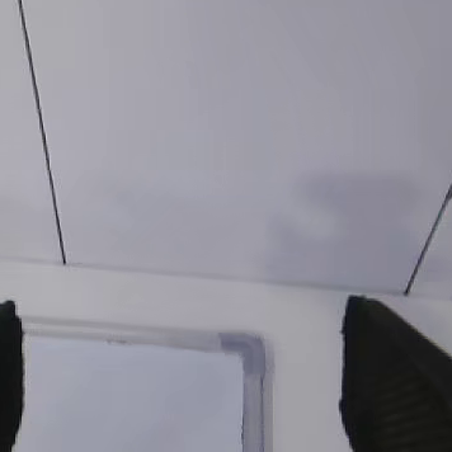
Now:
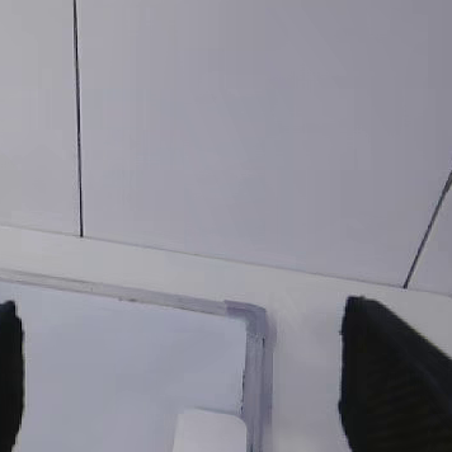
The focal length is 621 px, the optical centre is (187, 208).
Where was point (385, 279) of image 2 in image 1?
[386, 287]
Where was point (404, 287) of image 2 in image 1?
[405, 294]
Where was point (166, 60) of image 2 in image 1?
[131, 93]
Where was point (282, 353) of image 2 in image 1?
[282, 388]
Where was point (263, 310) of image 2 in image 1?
[259, 341]
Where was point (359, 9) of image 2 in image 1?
[342, 29]
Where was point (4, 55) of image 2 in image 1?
out of view
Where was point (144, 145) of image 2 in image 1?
[117, 177]
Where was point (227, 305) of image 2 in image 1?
[221, 338]
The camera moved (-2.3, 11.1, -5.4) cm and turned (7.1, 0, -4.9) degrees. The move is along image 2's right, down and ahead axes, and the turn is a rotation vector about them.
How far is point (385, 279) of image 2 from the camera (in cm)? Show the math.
In image 1: (386, 287)
Lens distortion: small
With the camera's turn undone = (386, 287) rotated by (-7.1, 0, 4.9) degrees = (380, 384)
Shift in y = 384 − 279 = 105 px
Pixels from centre = 384 − 208 = 176 px
Depth = (focal length × move down − pixels from centre × move ahead) / shift = (621 × 11.1 − 176 × (-5.4)) / 105 = (6893.1 − (-950.4)) / 105 = 7843.5 / 105 = 74.7 cm
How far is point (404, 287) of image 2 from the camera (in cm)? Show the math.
In image 1: (405, 294)
Lens distortion: small
With the camera's turn undone = (405, 294) rotated by (-7.1, 0, 4.9) degrees = (399, 393)
Shift in y = 393 − 287 = 106 px
Pixels from centre = 393 − 208 = 185 px
Depth = (focal length × move down − pixels from centre × move ahead) / shift = (621 × 11.1 − 185 × (-5.4)) / 106 = (6893.1 − (-999)) / 106 = 7892.1 / 106 = 74.5 cm
